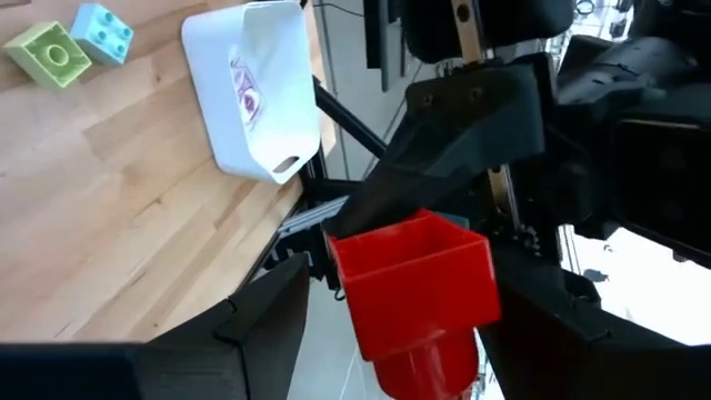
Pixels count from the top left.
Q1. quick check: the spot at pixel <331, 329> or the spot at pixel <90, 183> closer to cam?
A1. That's the spot at pixel <90, 183>.

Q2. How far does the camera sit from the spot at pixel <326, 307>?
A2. It's about 3049 mm away.

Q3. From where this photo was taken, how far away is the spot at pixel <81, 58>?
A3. The spot at pixel <81, 58> sits about 260 mm away.

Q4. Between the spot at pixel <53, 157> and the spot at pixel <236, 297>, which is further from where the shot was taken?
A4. The spot at pixel <53, 157>, by depth.

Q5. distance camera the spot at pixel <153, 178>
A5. Around 353 mm.

